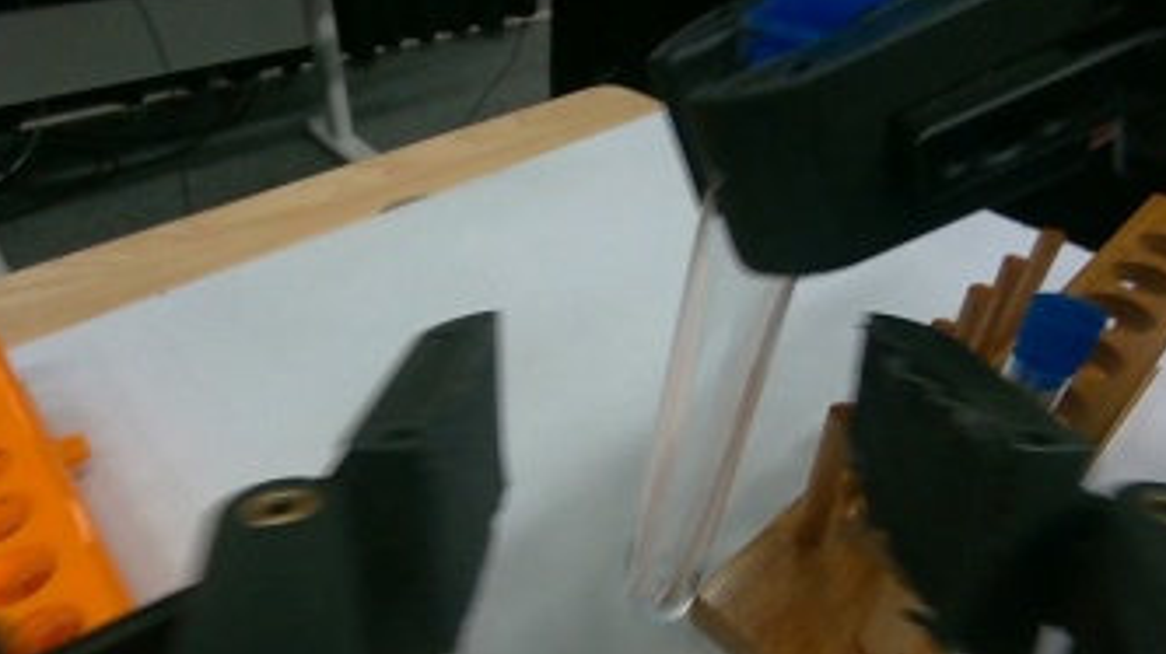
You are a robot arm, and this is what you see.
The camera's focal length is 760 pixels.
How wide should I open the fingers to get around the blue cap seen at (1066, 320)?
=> 1.6cm
